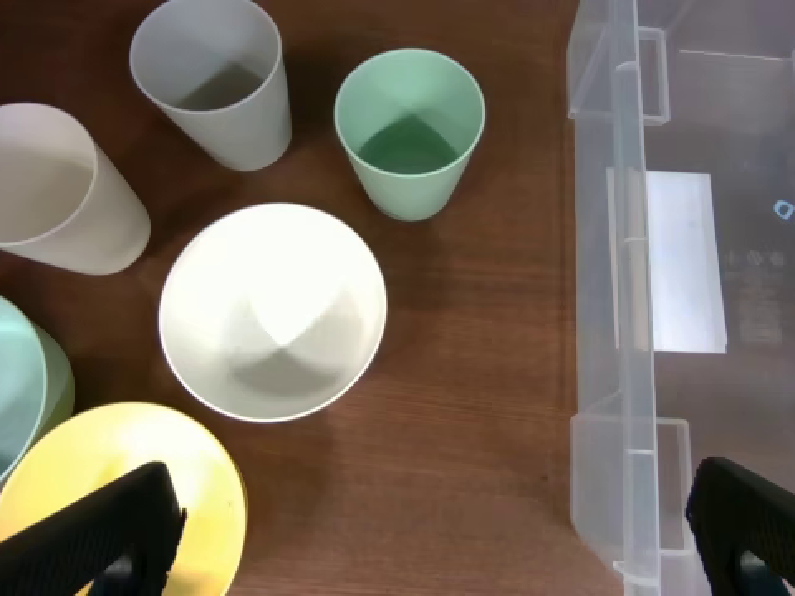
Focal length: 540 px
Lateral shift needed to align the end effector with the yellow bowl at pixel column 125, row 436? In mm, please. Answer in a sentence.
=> For the fingers to line up with the yellow bowl at pixel column 125, row 436, the hand should shift 169 mm left.
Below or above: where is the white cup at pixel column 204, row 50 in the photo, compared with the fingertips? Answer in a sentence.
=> In the photo, the white cup at pixel column 204, row 50 is above the fingertips.
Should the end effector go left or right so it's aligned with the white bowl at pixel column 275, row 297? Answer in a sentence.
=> With respect to the fingers, the white bowl at pixel column 275, row 297 is located on the left.
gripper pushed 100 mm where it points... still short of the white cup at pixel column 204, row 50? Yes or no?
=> yes
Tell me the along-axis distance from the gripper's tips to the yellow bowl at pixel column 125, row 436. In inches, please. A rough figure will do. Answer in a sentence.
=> Looking down the gripper's axis, the fingertips are behind the yellow bowl at pixel column 125, row 436 by 6 in.
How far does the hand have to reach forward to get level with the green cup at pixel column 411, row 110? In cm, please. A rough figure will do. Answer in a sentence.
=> Along the tool axis, the green cup at pixel column 411, row 110 sits beyond the tool tip by 28 cm.
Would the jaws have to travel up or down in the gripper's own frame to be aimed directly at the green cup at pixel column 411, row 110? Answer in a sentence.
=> In the tool frame, pointing straight at the green cup at pixel column 411, row 110 requires the gripper to move up.
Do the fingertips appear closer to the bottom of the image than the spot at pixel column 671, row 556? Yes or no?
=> No.
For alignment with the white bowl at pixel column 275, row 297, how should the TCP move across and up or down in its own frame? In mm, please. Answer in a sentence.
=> In gripper coordinates, pointing the fingers straight at the white bowl at pixel column 275, row 297 calls for a shift of 101 mm left and 72 mm down.
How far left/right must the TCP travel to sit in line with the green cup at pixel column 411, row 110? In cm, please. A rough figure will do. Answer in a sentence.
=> The TCP must translate sideways to align with the green cup at pixel column 411, row 110, by 2 cm left.
